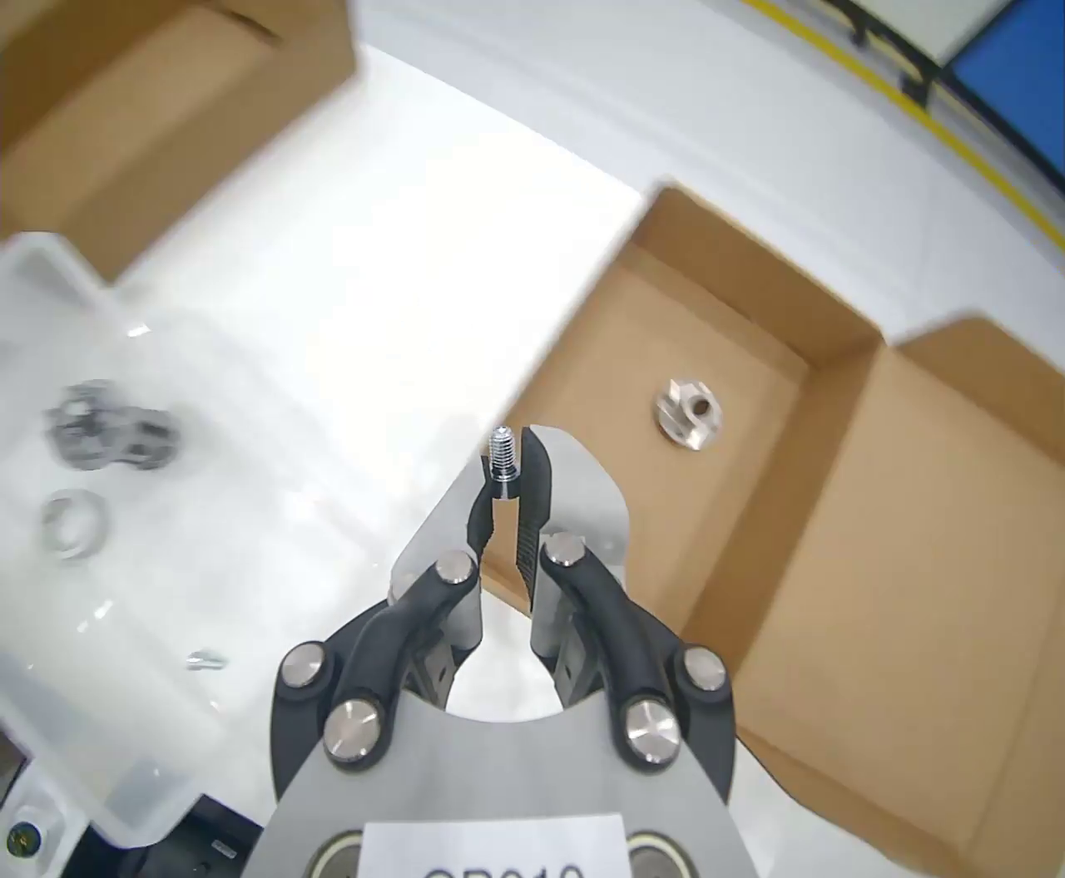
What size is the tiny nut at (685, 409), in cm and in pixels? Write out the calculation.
Real span ≈ 5.4 cm
Opposite edges: (663, 391), (716, 434)
Span in the image = sqrt((716 - 663)^2 + (434 - 391)^2) = 68 px
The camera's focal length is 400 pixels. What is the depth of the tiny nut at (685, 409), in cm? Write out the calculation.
Distance = focal length * real span / span in the image = 400 * 5.4 / 68 = 31.8 cm
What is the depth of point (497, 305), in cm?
32.7
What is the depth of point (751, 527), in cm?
30.2
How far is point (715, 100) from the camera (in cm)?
103.3
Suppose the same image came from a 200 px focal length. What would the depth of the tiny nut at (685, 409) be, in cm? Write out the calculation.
Distance = focal length * real span / span in the image = 200 * 5.4 / 68 = 15.9 cm
